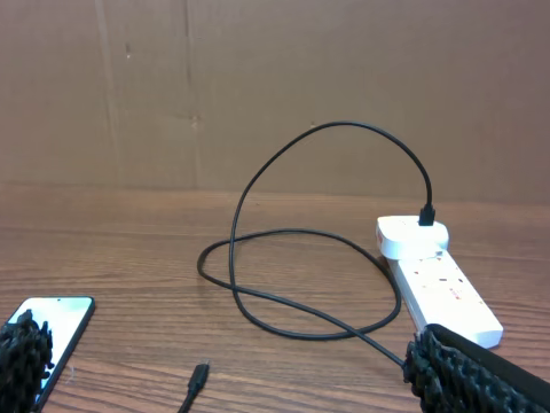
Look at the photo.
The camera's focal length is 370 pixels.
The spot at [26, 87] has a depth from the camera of 58.8 cm.
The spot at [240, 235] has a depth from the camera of 50.3 cm.
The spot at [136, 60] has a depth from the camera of 56.1 cm.
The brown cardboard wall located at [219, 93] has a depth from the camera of 57.5 cm.
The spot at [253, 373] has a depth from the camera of 30.3 cm.
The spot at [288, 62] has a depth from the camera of 55.2 cm.
